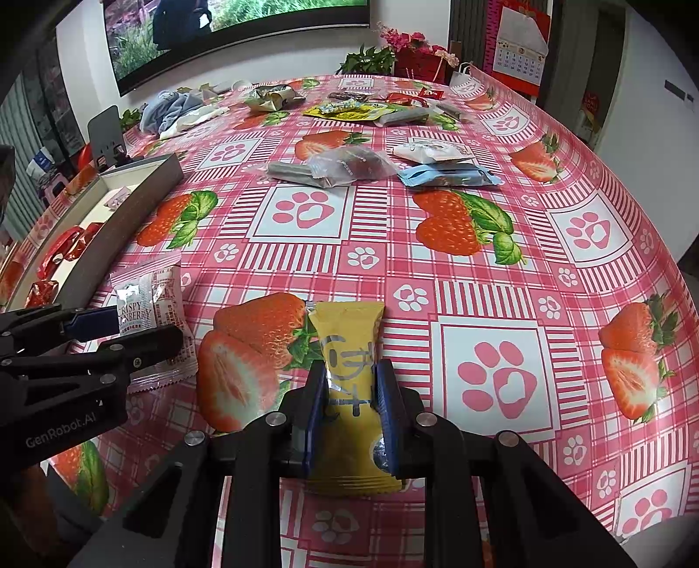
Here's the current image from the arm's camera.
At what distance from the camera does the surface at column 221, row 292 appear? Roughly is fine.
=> 16 centimetres or so.
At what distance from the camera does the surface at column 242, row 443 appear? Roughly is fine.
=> 6 centimetres or so.
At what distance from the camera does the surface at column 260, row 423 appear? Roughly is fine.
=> 7 centimetres or so.
